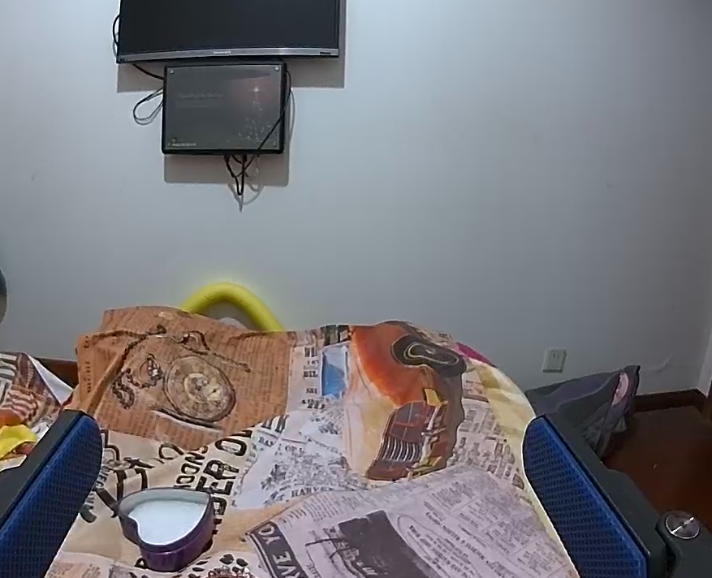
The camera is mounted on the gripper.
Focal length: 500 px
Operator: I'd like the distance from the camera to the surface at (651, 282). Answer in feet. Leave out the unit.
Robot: 5.8
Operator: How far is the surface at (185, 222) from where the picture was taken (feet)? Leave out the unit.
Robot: 5.2
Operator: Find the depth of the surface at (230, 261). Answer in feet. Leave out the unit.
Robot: 5.3
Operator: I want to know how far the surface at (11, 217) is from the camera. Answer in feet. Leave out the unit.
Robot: 5.0
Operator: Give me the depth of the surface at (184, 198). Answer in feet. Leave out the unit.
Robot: 5.1
